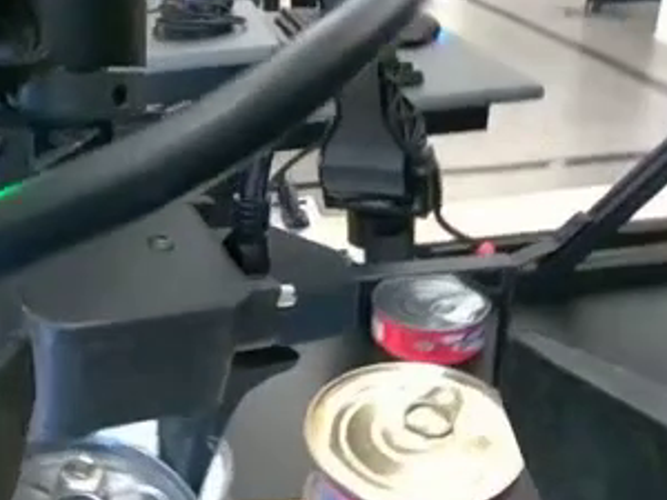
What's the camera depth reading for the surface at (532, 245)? 63.5 centimeters
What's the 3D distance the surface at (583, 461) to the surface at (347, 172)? 47.8 centimeters
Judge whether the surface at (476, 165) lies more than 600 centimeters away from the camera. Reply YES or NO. NO
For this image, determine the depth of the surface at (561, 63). 413.4 centimeters
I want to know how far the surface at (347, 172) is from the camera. 56.4 centimeters
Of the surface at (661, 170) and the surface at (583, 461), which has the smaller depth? the surface at (583, 461)
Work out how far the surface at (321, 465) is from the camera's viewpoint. 29.1 centimeters
